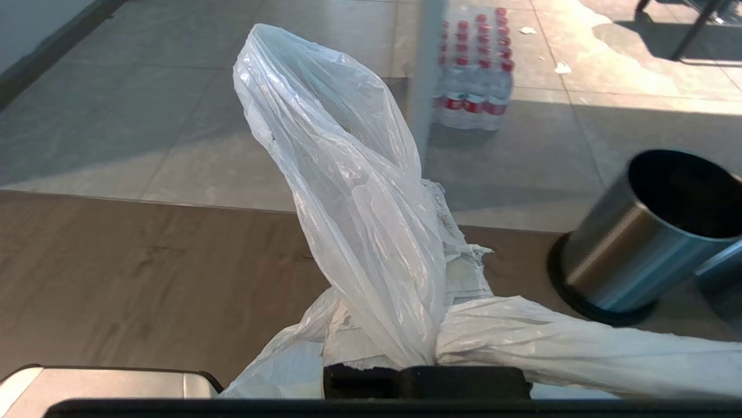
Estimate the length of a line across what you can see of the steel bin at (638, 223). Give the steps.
True span ≈ 21.1 cm
Endpoints: (609, 188), (684, 278)
Span in the image = sqrt((684 - 609)^2 + (278 - 188)^2) = 117 px
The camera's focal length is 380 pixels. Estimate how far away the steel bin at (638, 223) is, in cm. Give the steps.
Depth = focal length * true span / span in the image = 380 * 21.1 / 117 = 68.5 cm
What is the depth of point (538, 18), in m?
1.631
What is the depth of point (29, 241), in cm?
87.4
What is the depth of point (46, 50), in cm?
131.0
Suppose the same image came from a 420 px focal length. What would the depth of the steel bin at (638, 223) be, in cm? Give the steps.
Depth = focal length * true span / span in the image = 420 * 21.1 / 117 = 75.7 cm
